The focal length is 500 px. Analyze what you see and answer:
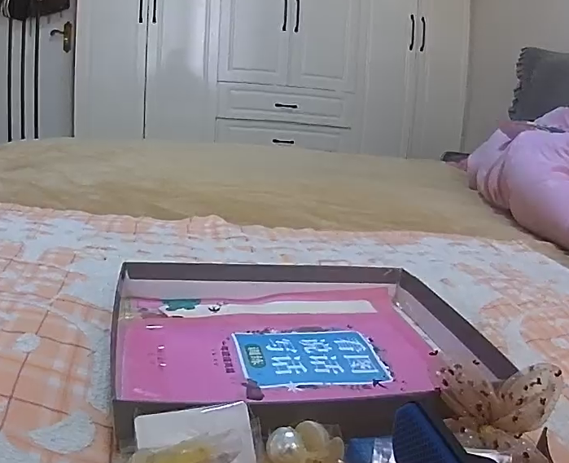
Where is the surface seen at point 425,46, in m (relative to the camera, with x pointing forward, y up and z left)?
(2.870, 1.130, -0.900)

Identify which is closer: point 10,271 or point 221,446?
point 221,446

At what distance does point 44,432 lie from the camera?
270 millimetres

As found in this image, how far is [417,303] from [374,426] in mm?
223

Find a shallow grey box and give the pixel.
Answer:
(456,320)

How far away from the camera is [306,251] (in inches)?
25.68

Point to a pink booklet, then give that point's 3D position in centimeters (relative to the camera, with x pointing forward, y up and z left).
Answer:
(252, 357), at (39.6, -10.1, 2.4)

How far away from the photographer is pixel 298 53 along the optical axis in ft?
9.041

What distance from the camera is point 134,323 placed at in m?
0.427

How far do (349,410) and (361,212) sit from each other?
2.297ft

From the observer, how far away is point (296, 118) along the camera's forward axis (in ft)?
9.358

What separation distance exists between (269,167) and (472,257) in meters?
0.720

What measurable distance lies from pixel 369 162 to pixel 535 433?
1486mm

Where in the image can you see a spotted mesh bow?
(509, 410)

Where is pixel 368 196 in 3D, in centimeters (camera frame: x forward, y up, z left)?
(114.5, 8.0, -19.4)

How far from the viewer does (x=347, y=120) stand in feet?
9.545

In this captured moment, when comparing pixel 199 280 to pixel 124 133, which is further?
pixel 124 133

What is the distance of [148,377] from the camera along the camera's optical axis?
1.151 ft

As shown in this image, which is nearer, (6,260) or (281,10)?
(6,260)

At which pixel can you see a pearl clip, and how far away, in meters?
[297,451], 0.253 meters

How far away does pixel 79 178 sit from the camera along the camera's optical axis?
102.5 centimetres
